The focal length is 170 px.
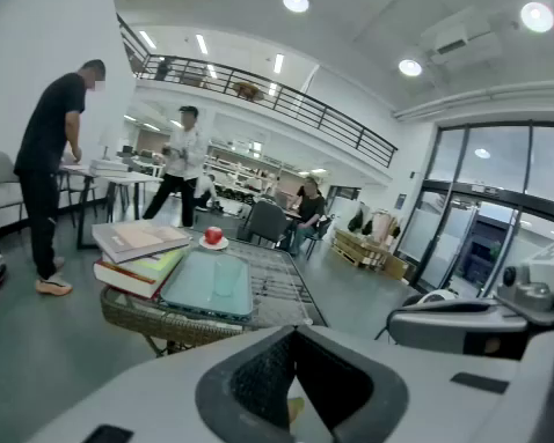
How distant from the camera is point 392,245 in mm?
3929

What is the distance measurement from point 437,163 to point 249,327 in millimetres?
5699

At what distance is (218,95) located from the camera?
3633 mm

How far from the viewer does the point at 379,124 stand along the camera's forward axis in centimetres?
440.9

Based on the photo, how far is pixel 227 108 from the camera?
3.78 m

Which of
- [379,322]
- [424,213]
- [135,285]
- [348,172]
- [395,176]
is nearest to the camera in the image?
[135,285]

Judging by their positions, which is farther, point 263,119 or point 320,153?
point 320,153

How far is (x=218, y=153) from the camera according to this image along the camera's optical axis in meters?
4.32

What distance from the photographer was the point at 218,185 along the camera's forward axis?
416.2cm

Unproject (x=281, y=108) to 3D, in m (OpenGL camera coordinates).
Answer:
(0.071, 2.866, -4.079)

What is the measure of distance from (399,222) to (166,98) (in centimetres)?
658.5

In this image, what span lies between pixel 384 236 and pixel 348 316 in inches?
116.03

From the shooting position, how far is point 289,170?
16.694ft

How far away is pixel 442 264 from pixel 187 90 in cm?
708.7

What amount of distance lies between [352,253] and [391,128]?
4080 mm

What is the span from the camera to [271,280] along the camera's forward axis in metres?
0.65

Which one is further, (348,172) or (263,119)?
(348,172)

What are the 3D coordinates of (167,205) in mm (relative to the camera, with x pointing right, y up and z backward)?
(-2212, 365, -3282)

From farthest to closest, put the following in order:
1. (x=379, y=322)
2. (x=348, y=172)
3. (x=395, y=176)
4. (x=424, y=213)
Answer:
(x=348, y=172) > (x=395, y=176) > (x=424, y=213) > (x=379, y=322)

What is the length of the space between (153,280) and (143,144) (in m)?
5.81

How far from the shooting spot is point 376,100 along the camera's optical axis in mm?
4228

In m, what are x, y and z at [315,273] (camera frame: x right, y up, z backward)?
(0.601, -0.807, -2.586)

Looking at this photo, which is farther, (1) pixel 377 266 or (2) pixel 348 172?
(2) pixel 348 172
